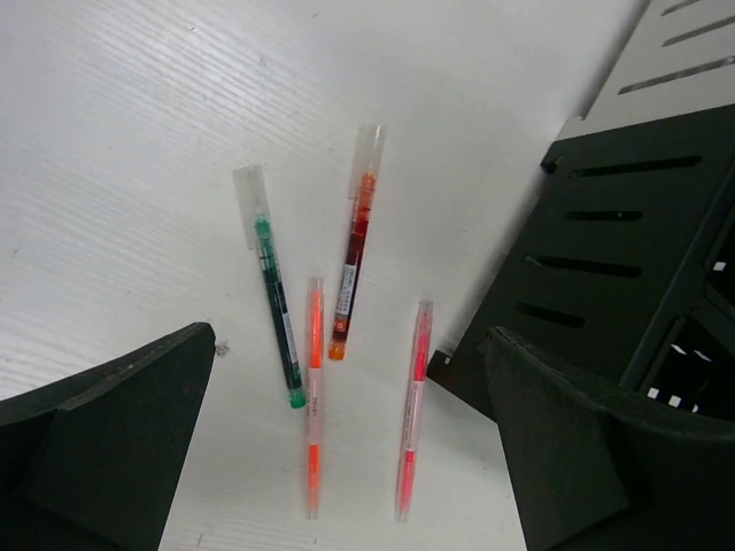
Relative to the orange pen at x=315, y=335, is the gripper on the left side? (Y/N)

N

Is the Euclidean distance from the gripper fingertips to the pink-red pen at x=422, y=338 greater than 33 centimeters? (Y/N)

N

